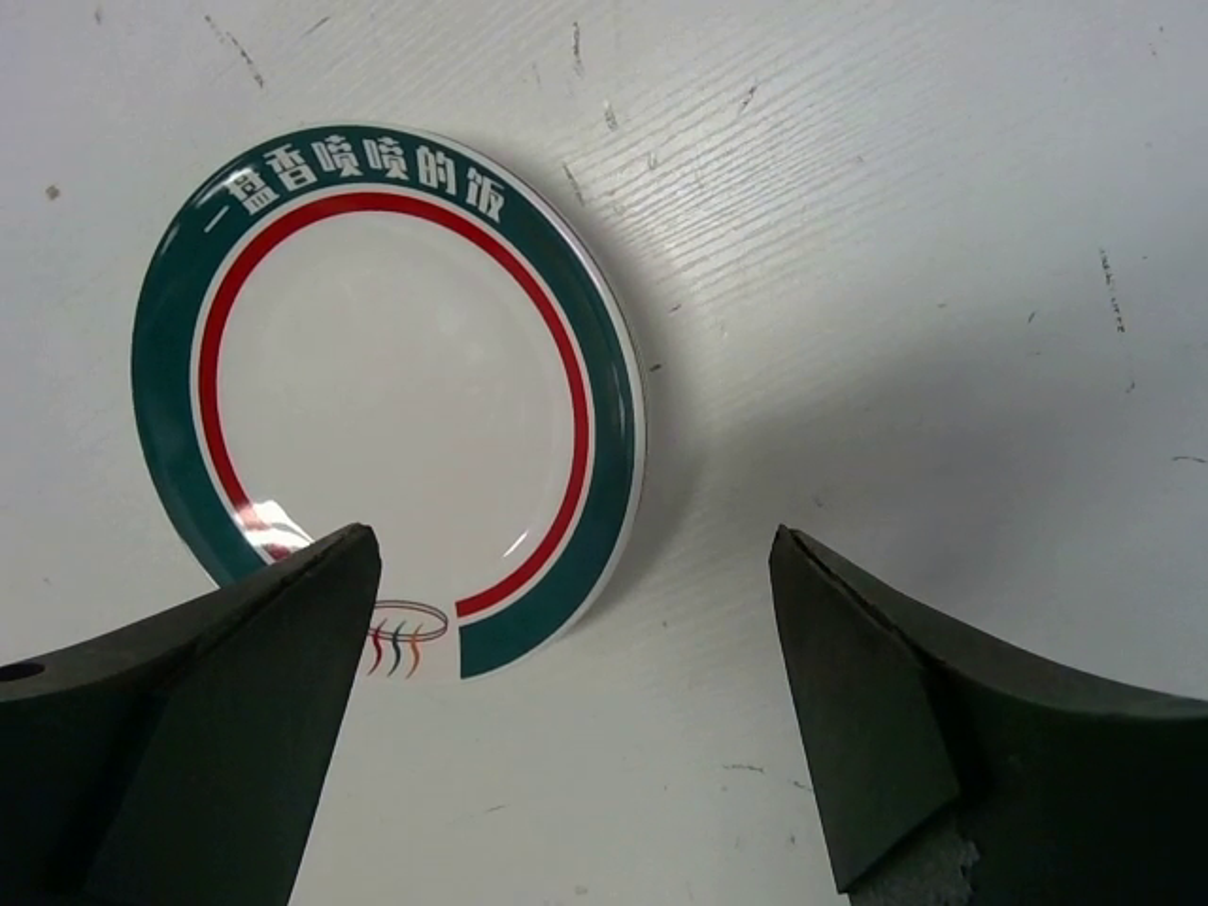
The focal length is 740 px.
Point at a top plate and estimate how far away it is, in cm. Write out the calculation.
Pixel: (380, 340)
Opposite edges: (157, 253), (626, 535)
Size in pixels = sqrt((626 - 157)**2 + (535 - 253)**2) = 547 px
Real size ~ 19.5 cm
Depth = focal length * real size / size in pixels = 740 * 19.5 / 547 = 26.4 cm
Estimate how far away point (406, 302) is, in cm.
26.2
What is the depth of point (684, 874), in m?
0.31
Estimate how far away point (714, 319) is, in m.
0.25
